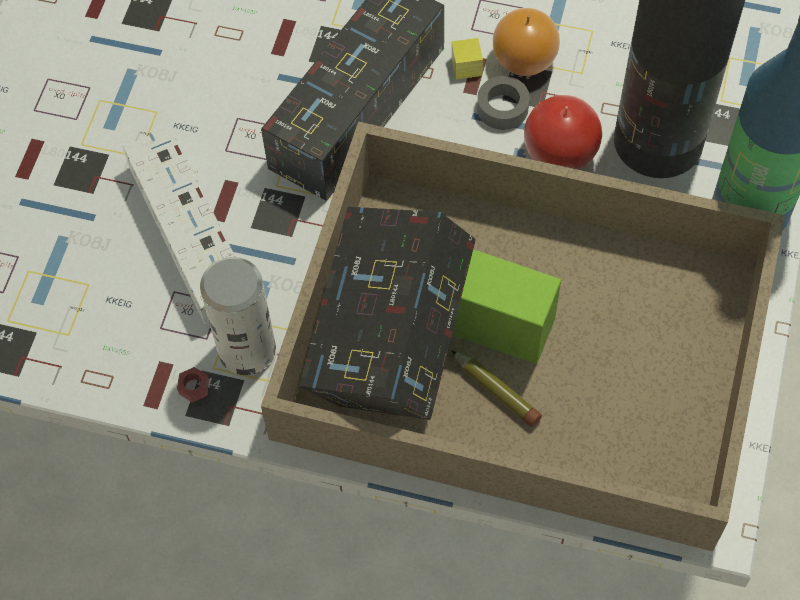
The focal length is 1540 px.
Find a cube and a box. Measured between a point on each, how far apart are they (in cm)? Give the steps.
Cube: pixel (467, 58), depth ≈ 153.4 cm
Box: pixel (388, 311), depth ≈ 129.5 cm
Difference across the image ≈ 26.1 cm
Depth difference = 153.4 - 129.5 = 23.9 cm
Straight-line distance = √(difference across the image² + depth difference²) = √(26.1² + 23.9²) = 35.4 cm
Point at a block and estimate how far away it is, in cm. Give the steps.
Pixel: (507, 307)
Opposite edges: (463, 292), (552, 322)
Size in pixels = √((552 - 463)² + (322 - 292)²) = 94 px
Actual size ≈ 8.4 cm
Distance = focal length × actual size / size in pixels = 1540 × 8.4 / 94 = 137.6 cm
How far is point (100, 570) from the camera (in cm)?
209.2
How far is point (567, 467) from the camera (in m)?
1.36
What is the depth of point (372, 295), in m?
1.31
